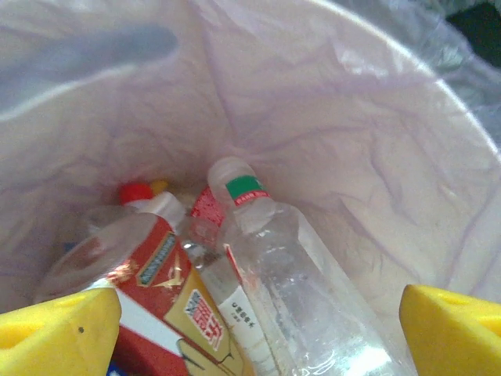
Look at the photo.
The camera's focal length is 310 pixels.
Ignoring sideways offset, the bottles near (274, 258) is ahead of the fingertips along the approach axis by 10 cm.
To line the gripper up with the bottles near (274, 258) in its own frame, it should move 1 cm right and 6 cm down.
